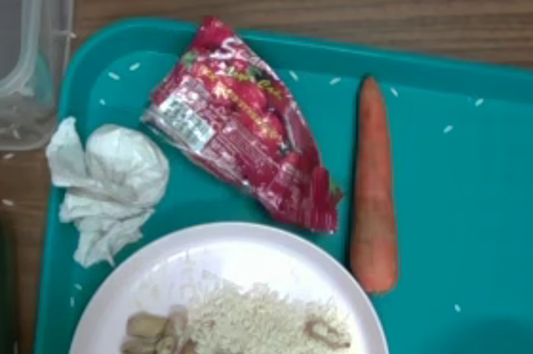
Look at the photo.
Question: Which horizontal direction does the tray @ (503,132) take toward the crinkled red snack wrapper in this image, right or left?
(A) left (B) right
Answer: A

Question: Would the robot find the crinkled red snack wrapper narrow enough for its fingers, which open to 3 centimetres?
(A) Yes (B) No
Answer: B

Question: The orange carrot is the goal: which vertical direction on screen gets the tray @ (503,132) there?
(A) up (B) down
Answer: B

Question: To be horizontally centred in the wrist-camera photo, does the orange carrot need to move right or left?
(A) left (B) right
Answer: A

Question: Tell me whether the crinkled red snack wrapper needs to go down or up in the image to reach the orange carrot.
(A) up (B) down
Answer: B

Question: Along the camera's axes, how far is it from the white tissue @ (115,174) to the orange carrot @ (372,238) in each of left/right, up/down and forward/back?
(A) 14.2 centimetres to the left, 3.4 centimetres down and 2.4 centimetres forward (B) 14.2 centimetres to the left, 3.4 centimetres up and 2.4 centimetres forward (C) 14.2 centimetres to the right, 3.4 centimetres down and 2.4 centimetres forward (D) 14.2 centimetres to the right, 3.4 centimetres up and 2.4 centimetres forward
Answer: C

